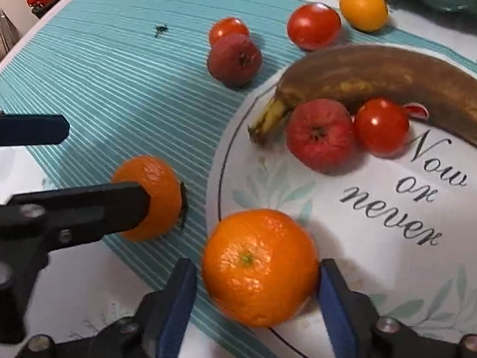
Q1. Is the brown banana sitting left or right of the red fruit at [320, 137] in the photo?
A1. right

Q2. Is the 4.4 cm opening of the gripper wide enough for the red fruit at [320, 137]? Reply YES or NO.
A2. YES

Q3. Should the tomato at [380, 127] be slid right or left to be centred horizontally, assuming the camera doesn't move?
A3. left

